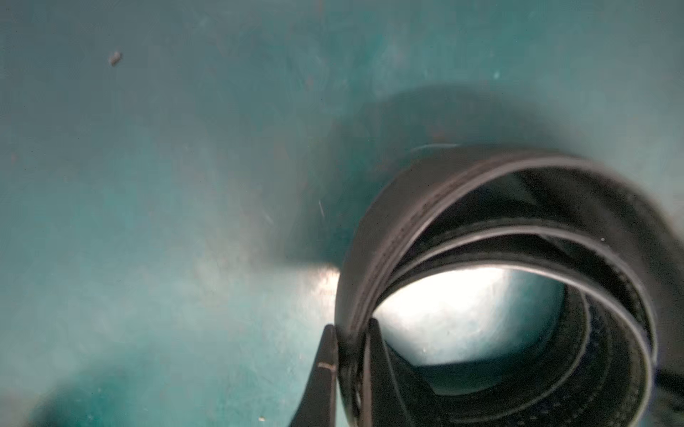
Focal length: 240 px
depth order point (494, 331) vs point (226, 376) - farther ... point (226, 376)
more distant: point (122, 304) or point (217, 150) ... point (122, 304)
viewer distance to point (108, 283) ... 13.3cm
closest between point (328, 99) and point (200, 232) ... point (328, 99)
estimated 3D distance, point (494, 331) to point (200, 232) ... 15.3cm
